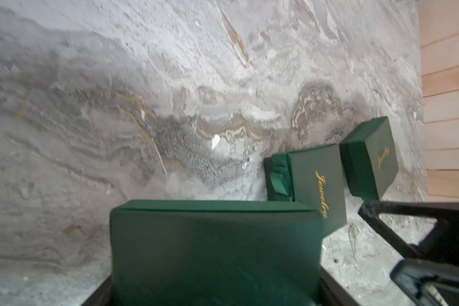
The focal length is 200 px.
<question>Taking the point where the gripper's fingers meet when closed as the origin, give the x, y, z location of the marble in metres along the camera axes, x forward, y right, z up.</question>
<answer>(0.038, -0.065, 0.092)</answer>
